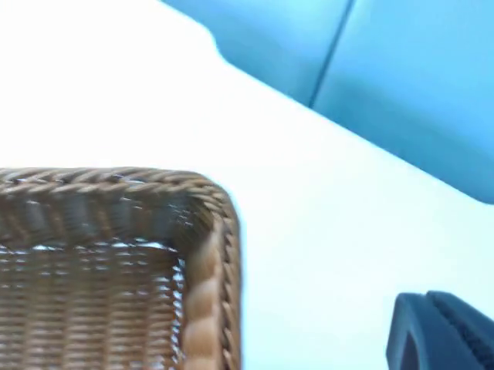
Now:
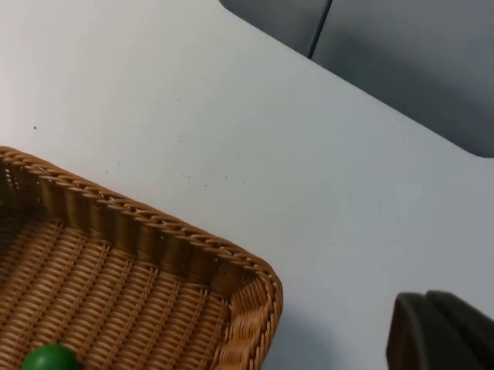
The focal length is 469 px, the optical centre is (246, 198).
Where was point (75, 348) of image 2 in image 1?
out of view
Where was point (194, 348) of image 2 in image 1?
out of view
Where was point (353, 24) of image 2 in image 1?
[353, 74]
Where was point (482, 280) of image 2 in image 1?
out of view
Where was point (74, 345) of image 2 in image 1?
out of view
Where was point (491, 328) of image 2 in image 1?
on the gripper
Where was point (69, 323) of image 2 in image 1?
out of view
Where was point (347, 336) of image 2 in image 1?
out of view
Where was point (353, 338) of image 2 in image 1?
out of view
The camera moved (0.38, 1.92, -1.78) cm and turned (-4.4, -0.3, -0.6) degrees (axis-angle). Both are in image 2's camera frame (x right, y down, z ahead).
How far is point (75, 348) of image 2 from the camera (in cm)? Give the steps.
Match in image 1: out of view, so can't triangulate
Estimated depth ~ 40.4 cm
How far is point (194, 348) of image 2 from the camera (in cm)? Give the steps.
Match in image 1: out of view, so can't triangulate
Estimated depth ~ 41.9 cm
